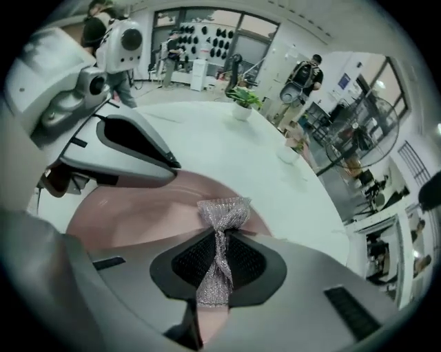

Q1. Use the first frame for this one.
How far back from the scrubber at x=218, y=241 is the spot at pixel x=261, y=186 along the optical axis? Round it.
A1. 0.08 m

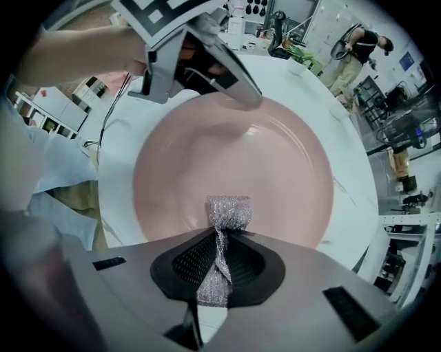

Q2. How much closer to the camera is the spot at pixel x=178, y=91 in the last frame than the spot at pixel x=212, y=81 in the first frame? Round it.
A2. 2.05 m

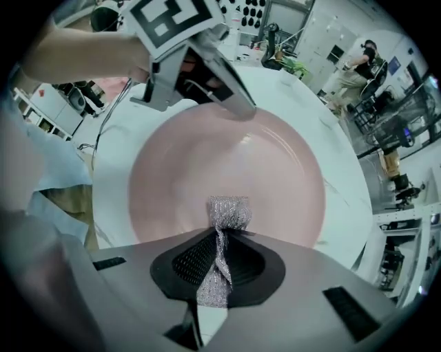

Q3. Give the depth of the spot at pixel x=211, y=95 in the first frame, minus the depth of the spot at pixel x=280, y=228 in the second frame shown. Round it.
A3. 2.08 m

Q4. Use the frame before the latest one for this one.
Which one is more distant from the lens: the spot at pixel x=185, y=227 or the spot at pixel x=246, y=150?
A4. The spot at pixel x=246, y=150

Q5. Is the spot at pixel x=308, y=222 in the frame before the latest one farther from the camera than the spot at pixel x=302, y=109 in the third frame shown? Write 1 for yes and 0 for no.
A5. 0

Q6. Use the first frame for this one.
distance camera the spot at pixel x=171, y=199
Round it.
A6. 0.12 m

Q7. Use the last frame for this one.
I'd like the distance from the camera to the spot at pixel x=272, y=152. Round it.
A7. 0.15 m

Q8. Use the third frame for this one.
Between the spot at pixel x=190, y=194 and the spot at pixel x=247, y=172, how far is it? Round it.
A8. 0.08 m

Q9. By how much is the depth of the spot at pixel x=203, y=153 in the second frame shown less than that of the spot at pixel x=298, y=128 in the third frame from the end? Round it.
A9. 0.06 m

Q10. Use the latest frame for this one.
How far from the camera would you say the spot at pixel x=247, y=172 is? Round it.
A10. 0.14 m

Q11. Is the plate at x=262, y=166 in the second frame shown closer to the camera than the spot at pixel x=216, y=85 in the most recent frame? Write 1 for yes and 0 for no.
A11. 0

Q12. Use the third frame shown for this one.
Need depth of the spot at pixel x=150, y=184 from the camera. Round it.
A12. 0.12 m

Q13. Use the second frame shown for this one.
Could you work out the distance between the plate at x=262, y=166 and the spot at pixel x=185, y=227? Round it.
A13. 0.13 m

